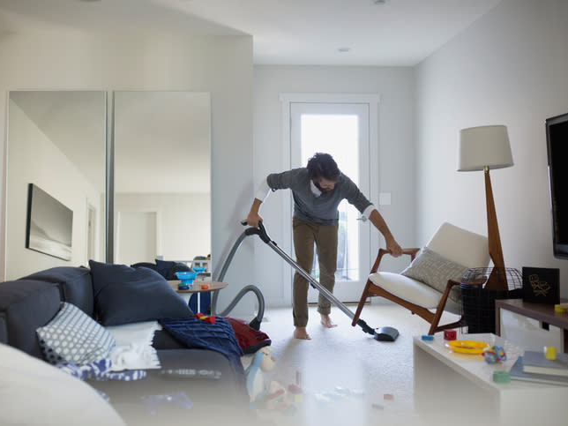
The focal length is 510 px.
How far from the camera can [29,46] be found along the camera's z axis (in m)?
4.33

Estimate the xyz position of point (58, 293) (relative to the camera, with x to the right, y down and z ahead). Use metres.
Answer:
(-0.84, 0.30, 1.88)

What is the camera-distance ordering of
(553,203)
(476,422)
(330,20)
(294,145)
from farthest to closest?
(294,145)
(330,20)
(553,203)
(476,422)

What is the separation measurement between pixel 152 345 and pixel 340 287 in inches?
140

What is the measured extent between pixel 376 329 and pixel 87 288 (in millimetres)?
2145

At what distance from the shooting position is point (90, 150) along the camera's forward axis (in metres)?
4.38

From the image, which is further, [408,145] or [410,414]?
[408,145]

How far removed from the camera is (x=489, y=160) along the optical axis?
10.6 ft

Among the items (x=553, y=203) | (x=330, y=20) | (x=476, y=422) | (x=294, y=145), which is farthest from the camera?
(x=294, y=145)

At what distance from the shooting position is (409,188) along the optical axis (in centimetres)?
545

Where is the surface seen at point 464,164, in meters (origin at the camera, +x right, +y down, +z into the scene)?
(1.17, -0.32, 3.36)

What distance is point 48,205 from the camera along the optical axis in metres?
4.34

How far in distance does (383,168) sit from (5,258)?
369 cm

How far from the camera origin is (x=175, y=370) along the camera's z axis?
1.65 m

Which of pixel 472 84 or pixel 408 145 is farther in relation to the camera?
pixel 408 145

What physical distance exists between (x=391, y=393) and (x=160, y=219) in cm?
267

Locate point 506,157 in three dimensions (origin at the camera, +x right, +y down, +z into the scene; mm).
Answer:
(1401, -350, 3253)

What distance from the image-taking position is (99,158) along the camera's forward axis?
14.3 feet

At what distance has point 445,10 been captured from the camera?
3.97 m

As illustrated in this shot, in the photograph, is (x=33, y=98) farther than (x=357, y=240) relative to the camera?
No

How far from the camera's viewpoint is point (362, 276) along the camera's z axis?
5.43m

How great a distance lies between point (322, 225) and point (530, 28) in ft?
6.39

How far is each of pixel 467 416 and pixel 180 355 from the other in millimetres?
1133
